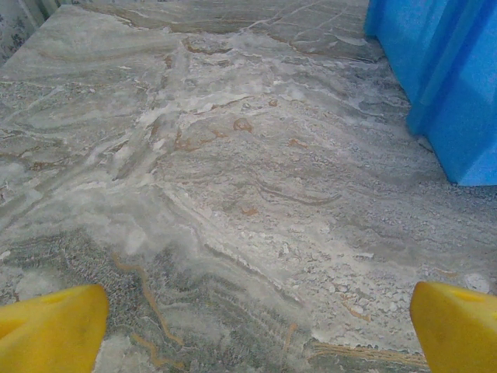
Does the direction the gripper faces take it within 5.1 cm of the blue bin at pixel (439, 43)? (Y/N) N
Along the viewing direction, how far away is the blue bin at pixel (439, 43)? approximately 16.7 cm
